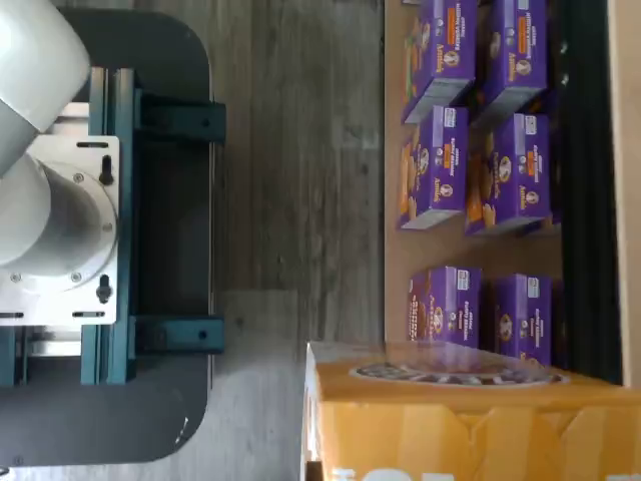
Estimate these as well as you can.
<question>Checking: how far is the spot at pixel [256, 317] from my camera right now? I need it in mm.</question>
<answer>1002 mm.</answer>
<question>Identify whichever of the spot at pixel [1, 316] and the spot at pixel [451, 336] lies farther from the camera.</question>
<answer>The spot at pixel [451, 336].</answer>
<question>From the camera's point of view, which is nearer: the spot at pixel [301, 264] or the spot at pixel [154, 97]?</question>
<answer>The spot at pixel [154, 97].</answer>
